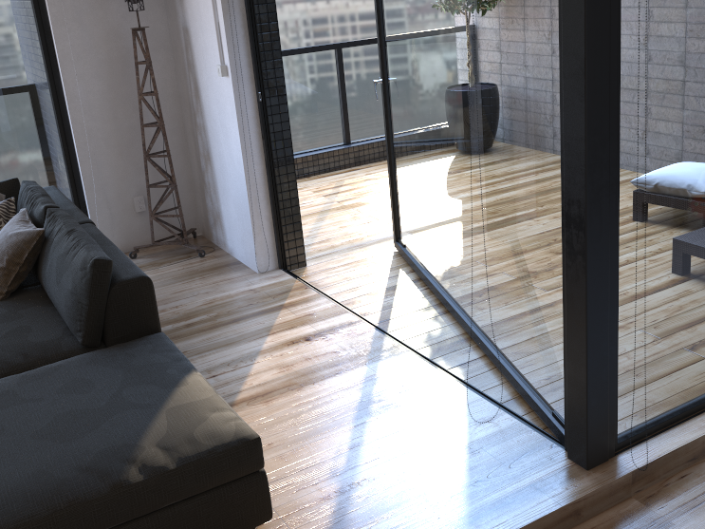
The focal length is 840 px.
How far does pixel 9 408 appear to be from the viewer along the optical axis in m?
2.85

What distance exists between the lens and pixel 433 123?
4.03 m

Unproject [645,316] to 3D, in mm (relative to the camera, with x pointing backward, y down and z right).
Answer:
(-2831, 178, 1000)

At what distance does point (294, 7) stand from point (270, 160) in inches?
1509

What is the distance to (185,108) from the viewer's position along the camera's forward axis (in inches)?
213

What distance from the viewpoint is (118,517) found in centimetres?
242

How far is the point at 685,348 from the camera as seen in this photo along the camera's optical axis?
117 inches

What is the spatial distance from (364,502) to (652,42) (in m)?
1.73

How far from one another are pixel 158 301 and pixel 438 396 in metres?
1.93

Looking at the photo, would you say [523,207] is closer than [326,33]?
Yes

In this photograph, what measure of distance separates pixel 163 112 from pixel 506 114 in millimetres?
2977

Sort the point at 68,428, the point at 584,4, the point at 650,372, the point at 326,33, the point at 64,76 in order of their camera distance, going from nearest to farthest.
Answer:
the point at 584,4
the point at 68,428
the point at 650,372
the point at 64,76
the point at 326,33

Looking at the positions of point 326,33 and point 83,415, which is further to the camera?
point 326,33

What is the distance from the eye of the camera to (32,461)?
2520mm

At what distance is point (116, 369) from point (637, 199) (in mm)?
1878

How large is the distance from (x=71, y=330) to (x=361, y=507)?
1.40 m

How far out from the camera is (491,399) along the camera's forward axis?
3.37 meters

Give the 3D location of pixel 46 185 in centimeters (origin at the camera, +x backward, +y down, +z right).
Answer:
(-529, -49, -189)

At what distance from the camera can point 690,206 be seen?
110 inches

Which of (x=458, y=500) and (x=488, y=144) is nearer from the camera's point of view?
(x=458, y=500)

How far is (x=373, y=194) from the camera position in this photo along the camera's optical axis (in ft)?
21.2

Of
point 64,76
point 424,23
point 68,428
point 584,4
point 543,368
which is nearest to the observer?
point 584,4

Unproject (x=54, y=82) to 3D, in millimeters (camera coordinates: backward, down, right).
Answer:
(-5133, -1099, -1792)
